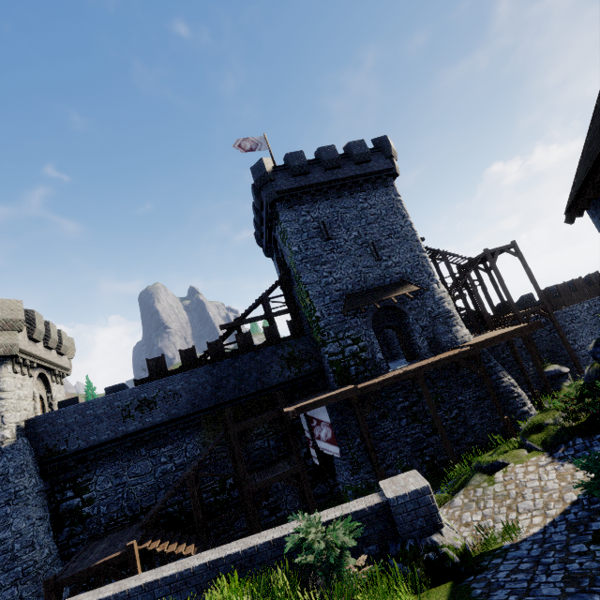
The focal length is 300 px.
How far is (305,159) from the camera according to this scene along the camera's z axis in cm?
2222

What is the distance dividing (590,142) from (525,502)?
11.3m

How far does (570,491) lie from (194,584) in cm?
971

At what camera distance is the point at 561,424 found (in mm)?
11266

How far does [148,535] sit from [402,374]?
14.8 meters

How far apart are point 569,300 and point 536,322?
12633 millimetres

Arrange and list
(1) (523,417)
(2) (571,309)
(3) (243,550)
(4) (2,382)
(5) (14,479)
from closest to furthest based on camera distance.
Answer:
1. (3) (243,550)
2. (5) (14,479)
3. (4) (2,382)
4. (1) (523,417)
5. (2) (571,309)

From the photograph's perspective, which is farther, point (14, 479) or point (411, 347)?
point (411, 347)

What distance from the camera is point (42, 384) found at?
21.3 meters

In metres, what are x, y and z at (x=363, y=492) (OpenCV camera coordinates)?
(3.42, 10.42, 16.22)

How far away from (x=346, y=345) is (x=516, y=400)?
11.0 metres

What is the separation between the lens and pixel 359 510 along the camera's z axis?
6816mm

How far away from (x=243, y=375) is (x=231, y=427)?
14.1ft

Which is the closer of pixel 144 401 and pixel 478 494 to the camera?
pixel 478 494

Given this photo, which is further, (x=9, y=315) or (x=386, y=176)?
(x=386, y=176)

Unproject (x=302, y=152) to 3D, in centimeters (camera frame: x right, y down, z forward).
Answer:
(17, -1101, 2238)

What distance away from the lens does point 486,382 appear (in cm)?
1748

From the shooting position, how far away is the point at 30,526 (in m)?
14.5

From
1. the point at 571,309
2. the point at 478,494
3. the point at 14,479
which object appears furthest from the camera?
the point at 571,309

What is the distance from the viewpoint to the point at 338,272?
21203 mm

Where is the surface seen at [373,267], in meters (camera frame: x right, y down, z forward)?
(5.30, -2.33, 21.62)

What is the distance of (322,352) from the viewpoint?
2023 centimetres

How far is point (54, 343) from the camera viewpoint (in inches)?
856
